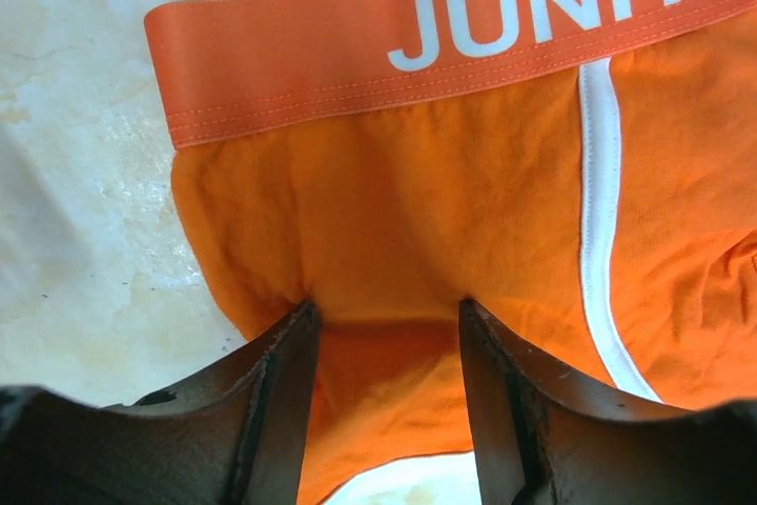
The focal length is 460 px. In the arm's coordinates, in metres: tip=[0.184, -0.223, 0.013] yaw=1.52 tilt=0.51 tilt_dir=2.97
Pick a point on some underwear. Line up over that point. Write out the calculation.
Underwear: pixel (539, 157)
Where the gripper would land: (387, 311)
Offset right in the image ≈ 0.044 m
Offset up in the image ≈ 0.050 m
Image right, in the arm's axes = (cos(yaw), sin(yaw)) = (cos(1.52), sin(1.52)) = (0.051, 0.999)
Image up, in the arm's axes = (-sin(yaw), cos(yaw)) = (-0.999, 0.051)
Move = offset right · image right + offset up · image up = 0.044 · (0.051, 0.999) + 0.050 · (-0.999, 0.051) = (-0.048, 0.047) m
Target = tip + move = (0.184, -0.223) + (-0.048, 0.047) = (0.136, -0.176) m
Length of the move = √((-0.048)² + 0.047²) = 0.067 m
Lined up before the move (within 0.02 m)? 0.067 ≥ 0.02, so no
